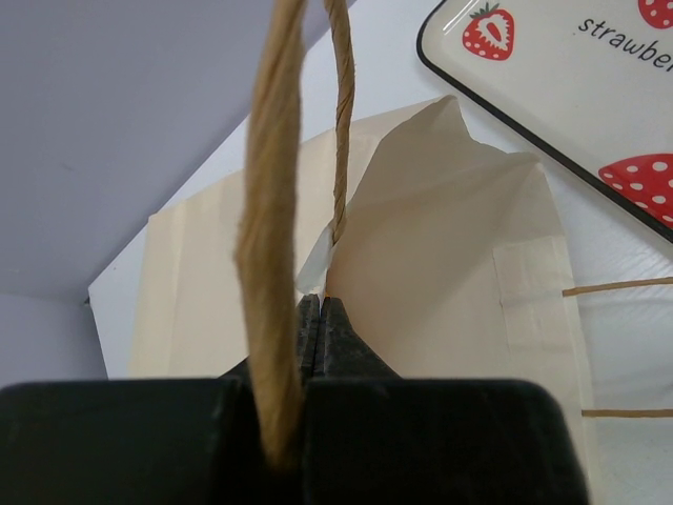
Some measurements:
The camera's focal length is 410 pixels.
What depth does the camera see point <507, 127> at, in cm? 35.2 cm or so.
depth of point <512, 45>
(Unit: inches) That's 14.5 in.
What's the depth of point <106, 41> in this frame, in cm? It's 40.2 cm away.
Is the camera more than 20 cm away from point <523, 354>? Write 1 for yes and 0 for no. 1
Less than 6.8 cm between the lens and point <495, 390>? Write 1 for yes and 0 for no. 1
